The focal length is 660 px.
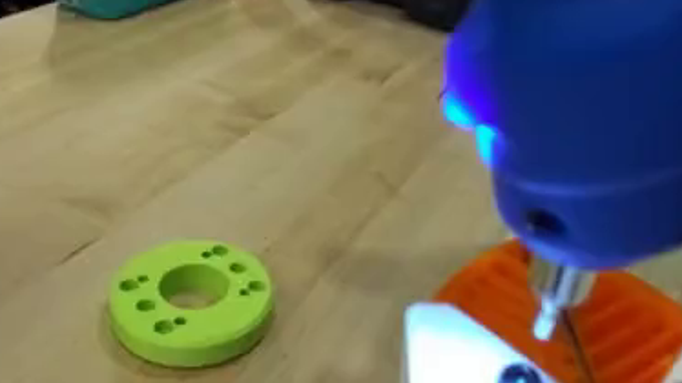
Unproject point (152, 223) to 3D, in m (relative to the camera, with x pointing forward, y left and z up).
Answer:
(0.438, 0.122, -0.021)

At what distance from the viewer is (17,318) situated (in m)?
0.36

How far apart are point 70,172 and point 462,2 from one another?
0.51 m

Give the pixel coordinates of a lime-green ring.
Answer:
[194, 301]

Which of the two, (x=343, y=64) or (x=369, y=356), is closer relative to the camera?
(x=369, y=356)

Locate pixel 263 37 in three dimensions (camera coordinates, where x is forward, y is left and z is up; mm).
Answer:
(722, 82, 164)

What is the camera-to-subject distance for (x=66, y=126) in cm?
52.4

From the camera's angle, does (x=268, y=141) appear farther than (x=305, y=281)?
Yes

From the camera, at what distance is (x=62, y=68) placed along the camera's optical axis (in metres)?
0.60

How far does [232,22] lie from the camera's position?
0.74 m

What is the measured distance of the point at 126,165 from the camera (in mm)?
491

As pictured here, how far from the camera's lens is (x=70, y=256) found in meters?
0.40

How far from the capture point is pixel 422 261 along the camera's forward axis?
1.445ft

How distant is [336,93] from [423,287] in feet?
0.89

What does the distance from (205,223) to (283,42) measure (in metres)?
0.33

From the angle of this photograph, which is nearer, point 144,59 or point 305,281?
point 305,281

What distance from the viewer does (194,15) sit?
749 mm

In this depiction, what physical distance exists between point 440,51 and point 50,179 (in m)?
0.45
